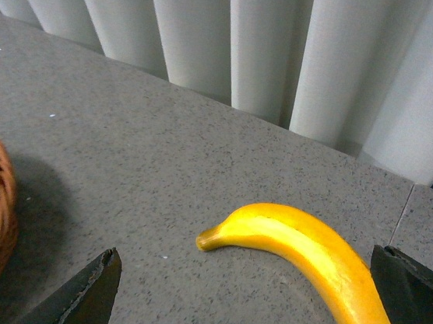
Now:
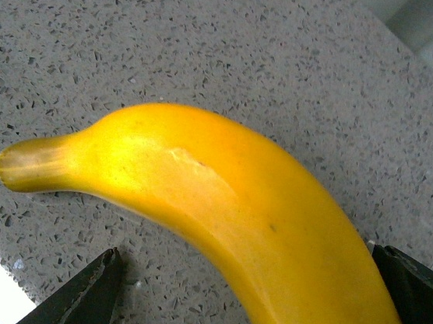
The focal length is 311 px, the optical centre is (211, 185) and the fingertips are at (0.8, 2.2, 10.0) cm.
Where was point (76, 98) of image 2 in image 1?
[210, 215]
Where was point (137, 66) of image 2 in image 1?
[229, 197]
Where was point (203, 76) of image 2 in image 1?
[256, 193]
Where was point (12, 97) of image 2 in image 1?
[188, 221]
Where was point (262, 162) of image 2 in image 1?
[290, 213]
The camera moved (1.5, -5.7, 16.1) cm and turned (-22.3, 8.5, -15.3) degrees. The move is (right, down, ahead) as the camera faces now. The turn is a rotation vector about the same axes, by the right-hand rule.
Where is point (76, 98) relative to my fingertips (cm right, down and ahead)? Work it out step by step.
Match in image 1: (210, 215)
Lens distortion: small
Corrected for the turn = (210, 215) rotated by (22.3, -8.5, 15.3) degrees = (171, 84)
Disparity in x = 171 - 76 = 95 px
Pixels from centre = 171 - 211 = -40 px
Depth = (focal length * move right - pixels from centre * move ahead) / disparity = (311 * 1.5 - (-40) * 16.1) / 95 = (466.5 - (-644)) / 95 = 1110.5 / 95 = 11.7 cm
Right of the camera = (x - centre x) * depth / focal length = (76 - 211) * 11.7 / 311 = -5.1 cm
Down from the camera = (y - centre y) * depth / focal length = (98 - 185) * 11.7 / 311 = -3.3 cm
Offset = (right, down, depth) - fingertips = (-5.1, -3.3, 11.7) - (0.8, 2.2, 10.0) = (-5.9, -5.5, 1.7) cm
Between the fingers? no
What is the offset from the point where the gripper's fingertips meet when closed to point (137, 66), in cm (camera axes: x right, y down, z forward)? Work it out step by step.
Match in image 1: (229, 197)
Lens distortion: small
Corrected for the turn = (229, 197) rotated by (22.3, -8.5, 15.3) degrees = (195, 71)
Disparity in x = 195 - 137 = 58 px
Pixels from centre = 195 - 211 = -16 px
Depth = (focal length * move right - pixels from centre * move ahead) / disparity = (311 * 1.5 - (-16) * 16.1) / 58 = (466.5 - (-257.6)) / 58 = 724.1 / 58 = 12.5 cm
Right of the camera = (x - centre x) * depth / focal length = (137 - 211) * 12.5 / 311 = -3.0 cm
Down from the camera = (y - centre y) * depth / focal length = (66 - 185) * 12.5 / 311 = -4.8 cm
Offset = (right, down, depth) - fingertips = (-3.0, -4.8, 12.5) - (0.8, 2.2, 10.0) = (-3.8, -7.0, 2.5) cm
Between the fingers? no
